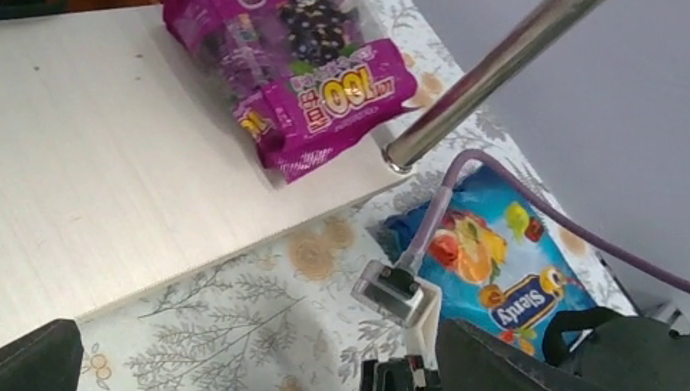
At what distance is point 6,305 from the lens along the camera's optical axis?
0.288 meters

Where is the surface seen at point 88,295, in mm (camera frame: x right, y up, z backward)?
(-138, -54, -314)

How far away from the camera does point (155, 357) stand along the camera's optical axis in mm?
384

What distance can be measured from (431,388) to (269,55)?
0.238 m

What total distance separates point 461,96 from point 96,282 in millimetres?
282

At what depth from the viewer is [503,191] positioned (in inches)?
24.96

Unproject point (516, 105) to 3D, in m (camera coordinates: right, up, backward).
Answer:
(0.218, 0.114, -0.838)

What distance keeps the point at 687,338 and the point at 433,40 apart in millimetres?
567

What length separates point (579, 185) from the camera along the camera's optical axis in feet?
2.688

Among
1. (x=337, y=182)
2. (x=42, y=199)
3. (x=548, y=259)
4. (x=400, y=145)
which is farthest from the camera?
(x=548, y=259)

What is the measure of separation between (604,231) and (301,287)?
19.31 inches

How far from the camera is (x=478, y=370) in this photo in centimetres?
12.3

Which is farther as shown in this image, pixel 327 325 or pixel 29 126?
pixel 327 325

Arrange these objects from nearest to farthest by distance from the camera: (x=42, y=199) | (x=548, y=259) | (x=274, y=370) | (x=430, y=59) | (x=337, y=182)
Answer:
(x=42, y=199) → (x=274, y=370) → (x=337, y=182) → (x=548, y=259) → (x=430, y=59)

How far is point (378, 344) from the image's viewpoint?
1.623 ft

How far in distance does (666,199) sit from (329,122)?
1.679ft

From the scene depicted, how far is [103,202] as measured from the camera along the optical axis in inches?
13.75

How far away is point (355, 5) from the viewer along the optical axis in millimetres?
468

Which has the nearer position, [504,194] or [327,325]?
[327,325]

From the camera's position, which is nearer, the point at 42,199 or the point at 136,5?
the point at 42,199

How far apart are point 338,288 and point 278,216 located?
0.111m

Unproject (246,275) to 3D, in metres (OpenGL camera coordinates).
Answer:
(-0.075, -0.061, -0.458)

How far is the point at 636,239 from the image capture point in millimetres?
794
